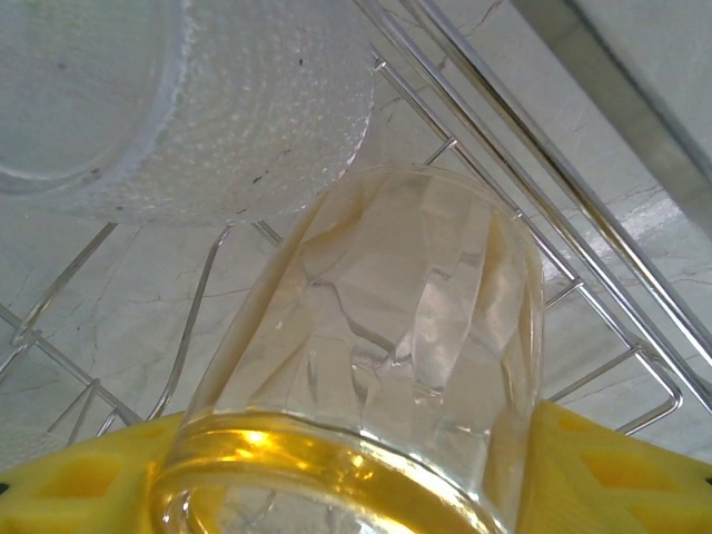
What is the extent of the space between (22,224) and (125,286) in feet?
0.170

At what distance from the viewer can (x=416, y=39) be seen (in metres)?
0.142

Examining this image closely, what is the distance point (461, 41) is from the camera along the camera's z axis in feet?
0.460

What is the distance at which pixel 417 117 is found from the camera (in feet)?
0.494

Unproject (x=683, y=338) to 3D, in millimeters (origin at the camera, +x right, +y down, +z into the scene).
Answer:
(128, 27, 166)

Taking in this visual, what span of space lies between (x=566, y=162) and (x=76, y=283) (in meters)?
0.211

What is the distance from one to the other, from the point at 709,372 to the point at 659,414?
2.6 cm

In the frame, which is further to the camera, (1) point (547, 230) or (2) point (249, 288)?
(2) point (249, 288)

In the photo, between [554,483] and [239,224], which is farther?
[239,224]

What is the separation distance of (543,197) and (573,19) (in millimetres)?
56

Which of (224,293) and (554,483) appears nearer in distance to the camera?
(554,483)

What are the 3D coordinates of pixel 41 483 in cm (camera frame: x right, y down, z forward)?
(-4.4, 3.1, 6.2)

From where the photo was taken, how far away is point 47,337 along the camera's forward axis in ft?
0.701

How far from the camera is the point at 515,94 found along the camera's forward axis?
143 mm

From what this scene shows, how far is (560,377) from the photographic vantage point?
0.180 meters

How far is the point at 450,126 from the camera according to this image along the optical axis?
0.150 meters

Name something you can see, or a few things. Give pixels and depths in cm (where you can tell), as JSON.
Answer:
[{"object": "clear dimpled cup", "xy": [221, 110]}, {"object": "dish rack", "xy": [624, 323], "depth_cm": 16.7}, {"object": "amber-tinted cup", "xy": [389, 323]}]

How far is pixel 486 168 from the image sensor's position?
153 millimetres
